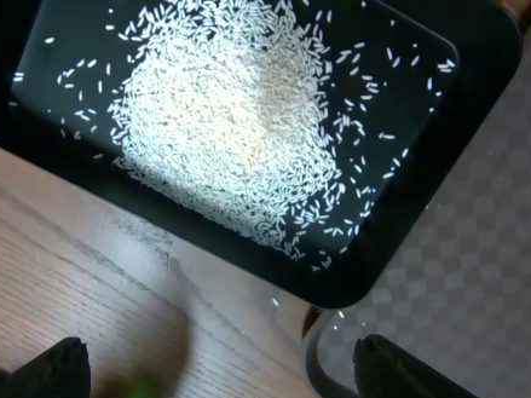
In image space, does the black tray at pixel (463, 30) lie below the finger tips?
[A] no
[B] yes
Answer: A
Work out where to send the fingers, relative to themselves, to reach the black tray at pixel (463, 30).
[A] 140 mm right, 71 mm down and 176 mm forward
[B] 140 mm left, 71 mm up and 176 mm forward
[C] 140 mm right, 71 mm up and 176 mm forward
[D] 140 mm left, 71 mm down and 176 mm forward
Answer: C
